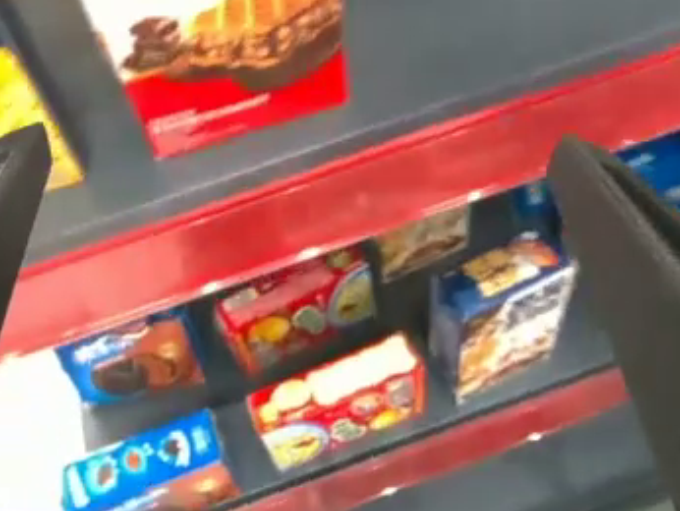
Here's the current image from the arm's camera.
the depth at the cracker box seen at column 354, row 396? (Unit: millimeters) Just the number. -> 538
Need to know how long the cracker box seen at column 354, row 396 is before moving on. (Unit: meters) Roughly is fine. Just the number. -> 0.15
